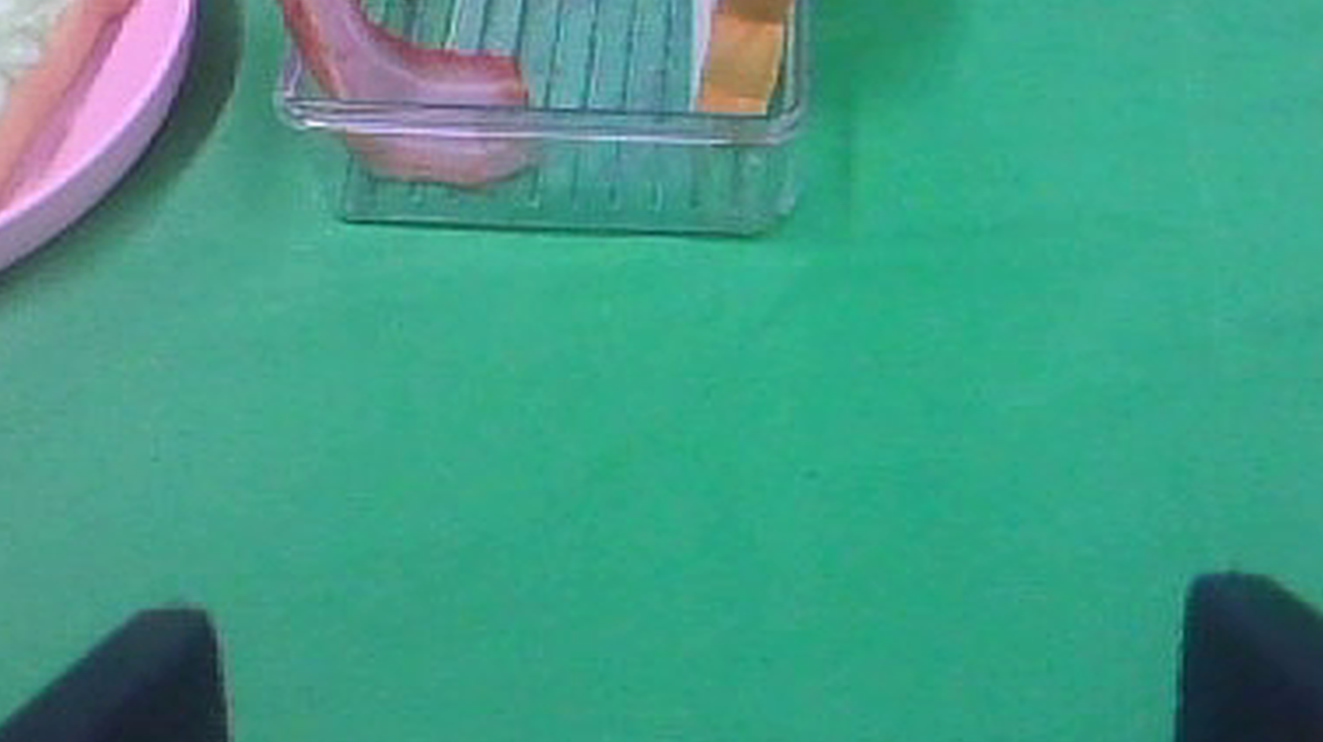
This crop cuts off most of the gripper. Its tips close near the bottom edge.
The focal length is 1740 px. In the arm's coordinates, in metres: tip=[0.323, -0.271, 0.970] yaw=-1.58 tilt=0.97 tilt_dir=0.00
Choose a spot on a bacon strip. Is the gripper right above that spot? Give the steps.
Bacon strip: at (358, 61)
Spot straight below the gripper: below the picture
Offset right in the picture ≈ -0.080 m
Offset up in the picture ≈ 0.259 m
Picture right, in the arm's axes = (cos(yaw), sin(yaw)) = (cos(-1.58), sin(-1.58)) = (-0.009, -1.000)
Picture up, in the arm's axes = (-sin(yaw), cos(yaw)) = (1.000, -0.009)
Move = offset right × picture right + offset up × picture up = -0.080 × (-0.009, -1.000) + 0.259 × (1.000, -0.009) = (0.260, 0.078) m
New position = tip + move = (0.323, -0.271) + (0.260, 0.078) = (0.583, -0.193) m
Distance to move = √(0.260² + 0.078²) = 0.271 m
Lined up (within 0.02 m)? 0.271 ≥ 0.02, so no
